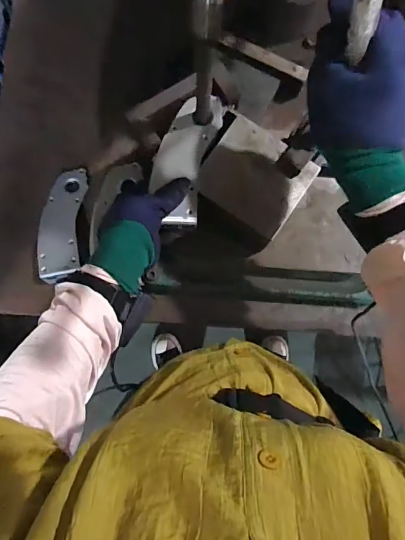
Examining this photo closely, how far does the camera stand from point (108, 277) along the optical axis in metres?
0.43

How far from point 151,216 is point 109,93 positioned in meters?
0.29

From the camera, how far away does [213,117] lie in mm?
516

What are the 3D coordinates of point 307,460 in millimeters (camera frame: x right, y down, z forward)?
(64, 116, 247)

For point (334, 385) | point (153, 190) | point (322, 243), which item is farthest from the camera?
point (334, 385)

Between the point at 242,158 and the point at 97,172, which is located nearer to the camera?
the point at 242,158

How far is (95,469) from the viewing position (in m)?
0.24

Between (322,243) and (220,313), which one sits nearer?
(322,243)

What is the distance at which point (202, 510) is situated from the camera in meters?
0.22

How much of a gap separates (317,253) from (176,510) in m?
0.42

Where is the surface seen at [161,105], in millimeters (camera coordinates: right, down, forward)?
(-50, -204, 500)

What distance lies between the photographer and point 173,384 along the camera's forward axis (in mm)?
441

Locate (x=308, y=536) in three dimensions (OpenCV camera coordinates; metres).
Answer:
(0.055, 0.139, 0.211)

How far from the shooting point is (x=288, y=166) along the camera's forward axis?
0.51 metres

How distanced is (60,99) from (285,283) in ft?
1.56

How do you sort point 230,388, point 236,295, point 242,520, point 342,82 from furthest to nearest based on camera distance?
point 236,295 > point 230,388 > point 342,82 > point 242,520

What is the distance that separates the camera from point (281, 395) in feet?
1.29

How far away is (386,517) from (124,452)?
0.15m

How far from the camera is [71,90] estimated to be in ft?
2.21

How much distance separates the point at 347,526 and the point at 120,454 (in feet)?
0.45

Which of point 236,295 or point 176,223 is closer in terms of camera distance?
point 176,223

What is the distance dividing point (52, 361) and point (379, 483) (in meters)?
0.29

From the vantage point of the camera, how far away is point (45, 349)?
38.3 centimetres
